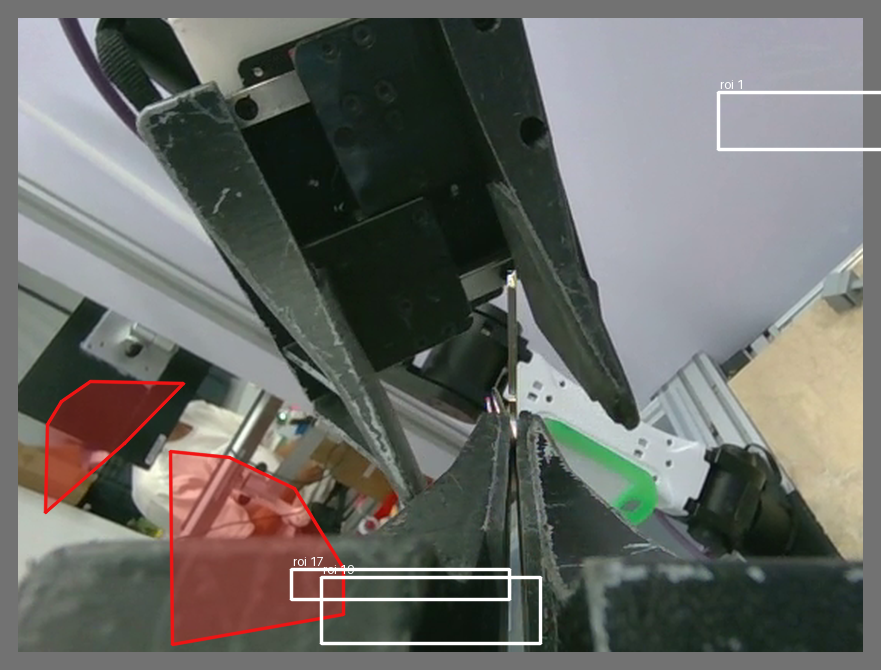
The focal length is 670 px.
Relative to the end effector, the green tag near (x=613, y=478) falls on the right.
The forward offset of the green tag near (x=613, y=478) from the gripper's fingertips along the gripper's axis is 22.4 cm.
